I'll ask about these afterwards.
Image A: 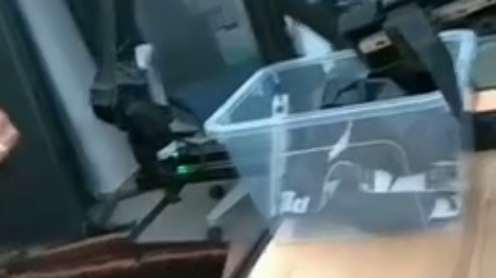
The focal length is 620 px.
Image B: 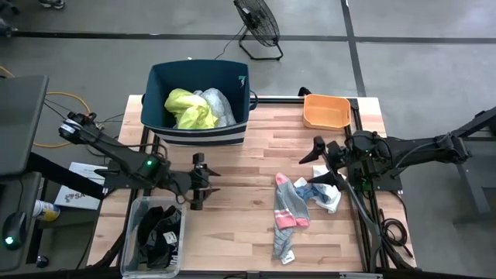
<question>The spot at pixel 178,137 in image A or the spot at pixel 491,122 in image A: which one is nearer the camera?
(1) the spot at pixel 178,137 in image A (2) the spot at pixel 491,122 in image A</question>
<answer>(2)</answer>
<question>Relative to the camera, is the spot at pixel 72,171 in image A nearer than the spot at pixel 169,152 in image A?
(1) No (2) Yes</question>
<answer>(1)</answer>
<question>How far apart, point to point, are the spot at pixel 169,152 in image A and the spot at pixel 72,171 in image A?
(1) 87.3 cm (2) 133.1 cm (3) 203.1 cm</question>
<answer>(3)</answer>
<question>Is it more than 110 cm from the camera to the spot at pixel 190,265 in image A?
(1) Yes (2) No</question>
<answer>(2)</answer>
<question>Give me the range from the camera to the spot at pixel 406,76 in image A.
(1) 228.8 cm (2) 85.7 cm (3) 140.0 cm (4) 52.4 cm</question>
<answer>(4)</answer>
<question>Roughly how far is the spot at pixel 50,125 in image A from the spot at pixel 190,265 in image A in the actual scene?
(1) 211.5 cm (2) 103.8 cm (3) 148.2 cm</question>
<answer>(1)</answer>
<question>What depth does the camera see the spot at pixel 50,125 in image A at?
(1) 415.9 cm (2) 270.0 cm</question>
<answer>(2)</answer>
